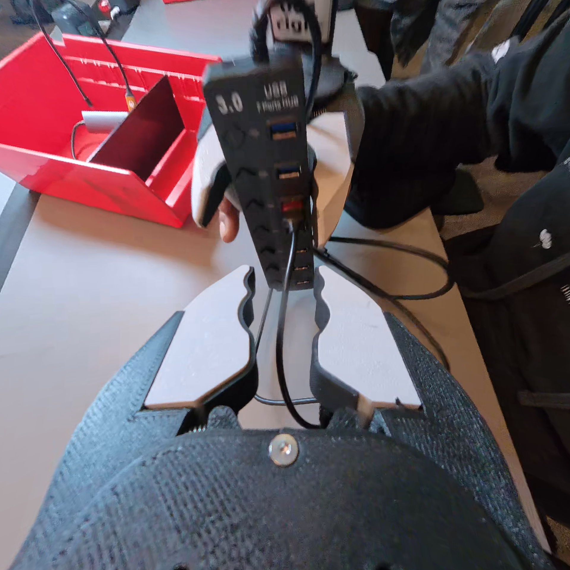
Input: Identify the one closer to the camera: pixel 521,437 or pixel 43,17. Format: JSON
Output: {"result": "pixel 521,437"}
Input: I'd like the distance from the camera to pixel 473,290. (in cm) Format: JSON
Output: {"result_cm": 28.0}
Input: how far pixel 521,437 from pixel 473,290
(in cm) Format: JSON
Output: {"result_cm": 14.7}
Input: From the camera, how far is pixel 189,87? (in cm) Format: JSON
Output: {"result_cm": 34.4}
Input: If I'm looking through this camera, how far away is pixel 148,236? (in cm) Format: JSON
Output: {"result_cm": 32.8}
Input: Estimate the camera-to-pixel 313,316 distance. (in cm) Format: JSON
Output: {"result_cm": 27.6}
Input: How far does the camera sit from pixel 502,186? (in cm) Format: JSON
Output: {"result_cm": 125.9}
